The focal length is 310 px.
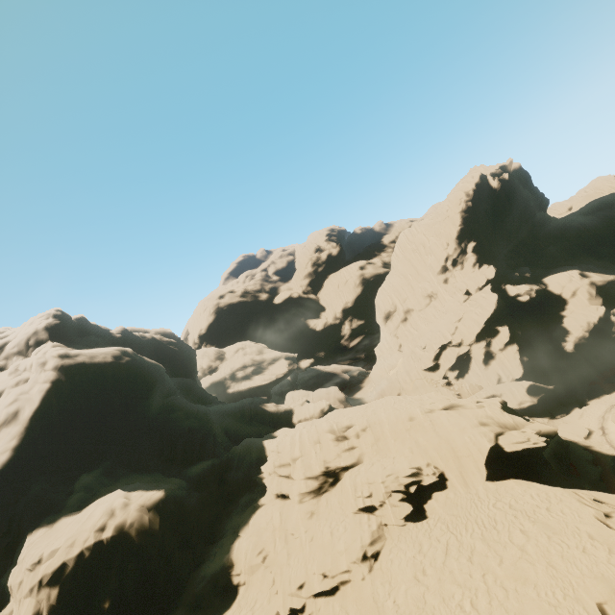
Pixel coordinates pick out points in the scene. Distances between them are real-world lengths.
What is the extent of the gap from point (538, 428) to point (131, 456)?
36.0 meters

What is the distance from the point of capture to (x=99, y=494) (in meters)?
25.4

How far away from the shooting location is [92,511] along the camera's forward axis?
22078 mm

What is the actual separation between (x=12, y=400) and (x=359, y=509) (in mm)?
34591

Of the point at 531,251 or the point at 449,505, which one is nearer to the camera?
the point at 449,505

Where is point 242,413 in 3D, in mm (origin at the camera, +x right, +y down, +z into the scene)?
(-10488, 17169, 49719)

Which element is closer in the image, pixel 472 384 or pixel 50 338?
pixel 50 338

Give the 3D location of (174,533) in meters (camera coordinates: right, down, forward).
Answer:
(-10.15, 17.26, 23.45)

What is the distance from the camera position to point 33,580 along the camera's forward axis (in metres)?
18.5

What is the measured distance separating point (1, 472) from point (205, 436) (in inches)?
667

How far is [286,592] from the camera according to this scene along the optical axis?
17.2 metres

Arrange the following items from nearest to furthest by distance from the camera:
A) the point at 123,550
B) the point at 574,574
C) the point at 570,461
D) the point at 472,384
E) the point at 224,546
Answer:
the point at 574,574 → the point at 123,550 → the point at 224,546 → the point at 570,461 → the point at 472,384

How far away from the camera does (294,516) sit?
71.3ft

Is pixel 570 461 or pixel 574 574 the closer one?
pixel 574 574

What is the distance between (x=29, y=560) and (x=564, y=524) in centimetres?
3019

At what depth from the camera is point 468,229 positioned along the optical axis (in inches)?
2406

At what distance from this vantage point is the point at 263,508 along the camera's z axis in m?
24.5

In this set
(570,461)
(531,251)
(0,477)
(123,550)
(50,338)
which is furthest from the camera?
(531,251)

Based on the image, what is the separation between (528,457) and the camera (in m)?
19.4

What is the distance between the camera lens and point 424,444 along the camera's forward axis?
22.5 meters

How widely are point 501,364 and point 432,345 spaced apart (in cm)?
1221

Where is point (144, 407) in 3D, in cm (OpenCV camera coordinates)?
(-1932, 1191, 3647)

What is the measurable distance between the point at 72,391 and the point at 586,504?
41.8 m
